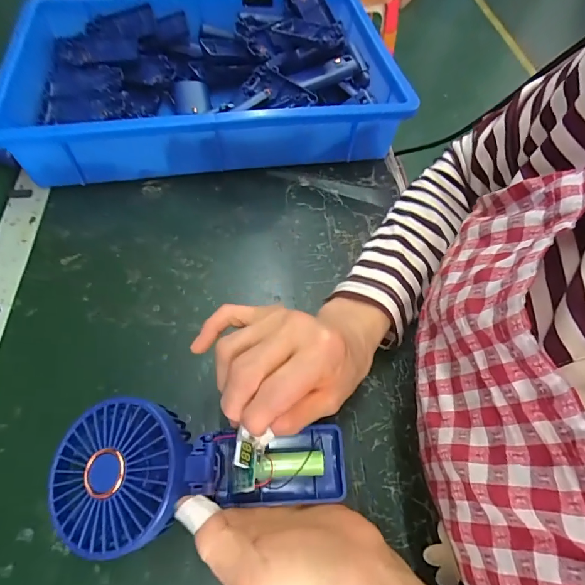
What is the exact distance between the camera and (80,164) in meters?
0.396

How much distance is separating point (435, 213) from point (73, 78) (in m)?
0.468

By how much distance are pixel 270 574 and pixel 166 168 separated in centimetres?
38.6

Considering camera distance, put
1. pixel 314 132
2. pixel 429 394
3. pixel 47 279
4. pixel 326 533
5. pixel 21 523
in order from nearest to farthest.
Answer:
pixel 326 533 < pixel 429 394 < pixel 21 523 < pixel 47 279 < pixel 314 132

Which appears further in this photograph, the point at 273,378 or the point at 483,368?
the point at 273,378

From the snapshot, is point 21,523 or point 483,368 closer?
point 483,368

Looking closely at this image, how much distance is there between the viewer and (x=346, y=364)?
0.235 m

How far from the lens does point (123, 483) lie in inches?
9.13

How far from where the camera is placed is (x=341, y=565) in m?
0.190

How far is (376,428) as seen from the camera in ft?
1.025

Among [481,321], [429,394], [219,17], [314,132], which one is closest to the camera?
[481,321]

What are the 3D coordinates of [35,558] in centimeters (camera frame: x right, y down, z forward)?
(-16.8, 17.4, 25.4)

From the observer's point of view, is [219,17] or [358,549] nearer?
[358,549]

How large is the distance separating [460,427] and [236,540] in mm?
128

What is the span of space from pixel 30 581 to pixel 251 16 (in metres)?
0.651

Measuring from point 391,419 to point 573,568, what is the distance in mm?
173

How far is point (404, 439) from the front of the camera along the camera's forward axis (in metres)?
0.309

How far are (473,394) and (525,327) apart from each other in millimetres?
58

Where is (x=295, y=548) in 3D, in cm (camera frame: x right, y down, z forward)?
(0.2, 12.6, 19.1)

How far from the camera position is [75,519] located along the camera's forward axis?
0.233 m

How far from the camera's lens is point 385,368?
0.340 metres

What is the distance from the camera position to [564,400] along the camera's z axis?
153mm

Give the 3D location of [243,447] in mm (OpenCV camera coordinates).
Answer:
(-27, 88, 219)
